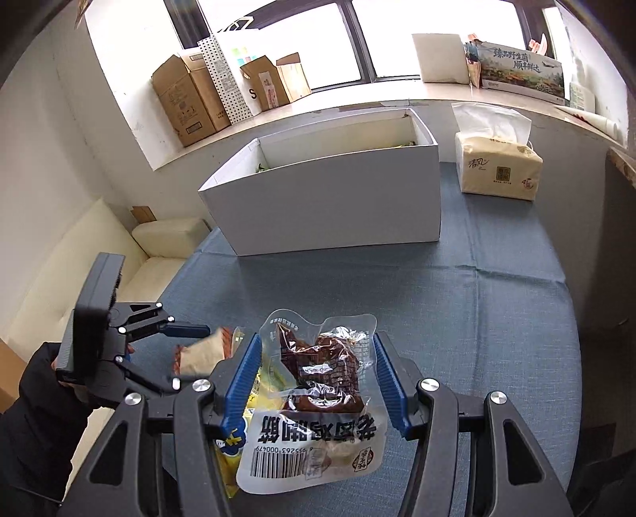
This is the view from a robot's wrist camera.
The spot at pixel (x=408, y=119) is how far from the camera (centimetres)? 31.8
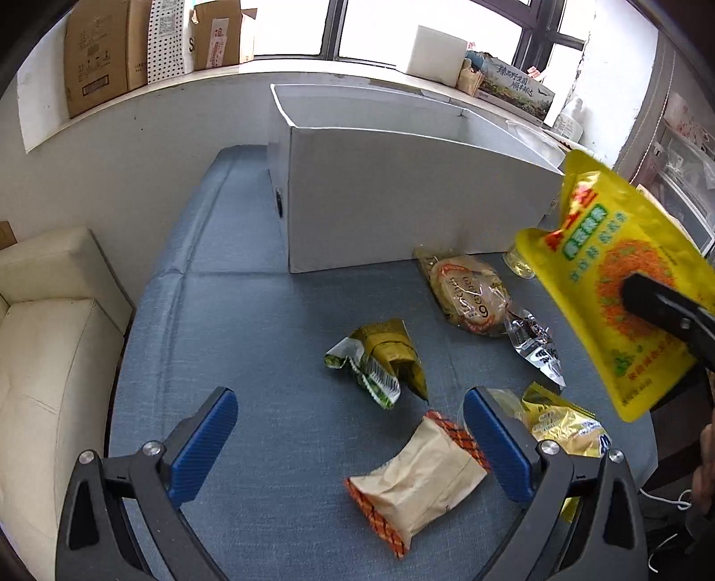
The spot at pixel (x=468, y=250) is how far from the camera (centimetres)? 26.3
